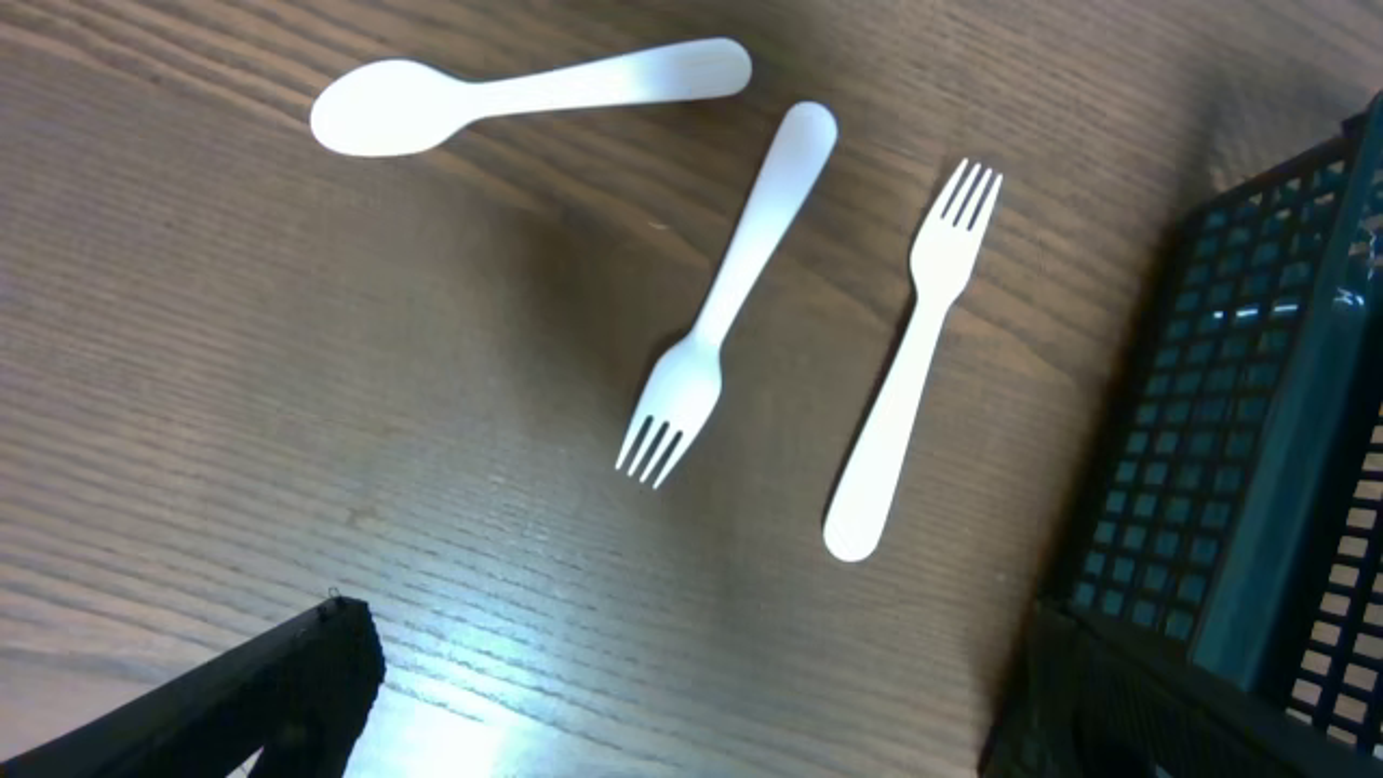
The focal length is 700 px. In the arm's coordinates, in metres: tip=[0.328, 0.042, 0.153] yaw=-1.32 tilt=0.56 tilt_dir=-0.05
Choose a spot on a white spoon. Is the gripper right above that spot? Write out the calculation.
White spoon: at (396, 106)
Going straight down, the gripper lands at: (612, 514)
Error right in the picture ≈ -0.079 m
Error up in the picture ≈ 0.144 m
Picture right, in the arm's axes = (cos(yaw), sin(yaw)) = (cos(-1.32), sin(-1.32)) = (0.248, -0.969)
Picture up, in the arm's axes = (-sin(yaw), cos(yaw)) = (0.969, 0.248)
Move = error right * picture right + error up * picture up = -0.079 * (0.248, -0.969) + 0.144 * (0.969, 0.248) = (0.120, 0.112) m
Goal = tip + move = (0.328, 0.042) + (0.120, 0.112) = (0.448, 0.154) m
Distance to move = sqrt(0.120^2 + 0.112^2) = 0.164 m
Lined up (within 0.02 m)? 0.164 >= 0.02, so no
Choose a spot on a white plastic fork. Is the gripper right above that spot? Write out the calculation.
White plastic fork: at (962, 208)
Going straight down, the gripper lands at: (612, 514)
Error right in the picture ≈ 0.140 m
Error up in the picture ≈ 0.122 m
Picture right, in the arm's axes = (cos(yaw), sin(yaw)) = (cos(-1.32), sin(-1.32)) = (0.248, -0.969)
Picture up, in the arm's axes = (-sin(yaw), cos(yaw)) = (0.969, 0.248)
Move = error right * picture right + error up * picture up = 0.140 * (0.248, -0.969) + 0.122 * (0.969, 0.248) = (0.153, -0.105) m
Goal = tip + move = (0.328, 0.042) + (0.153, -0.105) = (0.481, -0.063) m
Distance to move = sqrt(0.153^2 + (-0.105)^2) = 0.186 m
Lined up (within 0.02 m)? 0.186 >= 0.02, so no
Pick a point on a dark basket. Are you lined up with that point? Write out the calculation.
Dark basket: at (1222, 547)
Going straight down, the gripper lands at: (612, 514)
Error right in the picture ≈ 0.178 m
Error up in the picture ≈ -0.004 m
Picture right, in the arm's axes = (cos(yaw), sin(yaw)) = (cos(-1.32), sin(-1.32)) = (0.248, -0.969)
Picture up, in the arm's axes = (-sin(yaw), cos(yaw)) = (0.969, 0.248)
Move = error right * picture right + error up * picture up = 0.178 * (0.248, -0.969) + (-0.004) * (0.969, 0.248) = (0.040, -0.173) m
Goal = tip + move = (0.328, 0.042) + (0.040, -0.173) = (0.368, -0.131) m
Distance to move = sqrt(0.040^2 + (-0.173)^2) = 0.178 m
Lined up (within 0.02 m)? 0.178 >= 0.02, so no
